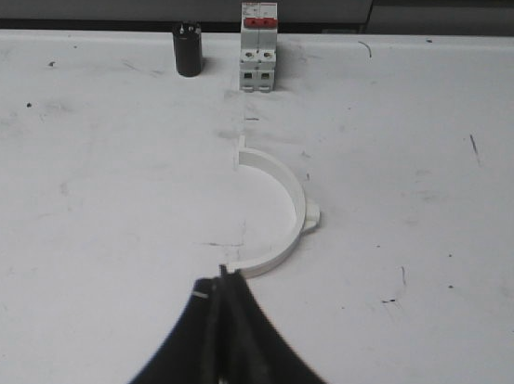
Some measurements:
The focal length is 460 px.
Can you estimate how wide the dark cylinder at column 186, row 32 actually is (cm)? Something like 2.9 cm.
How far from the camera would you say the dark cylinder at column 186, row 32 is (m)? Roughly 0.460 m from the viewpoint.
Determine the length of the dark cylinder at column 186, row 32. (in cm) It measures roughly 5.6 cm.
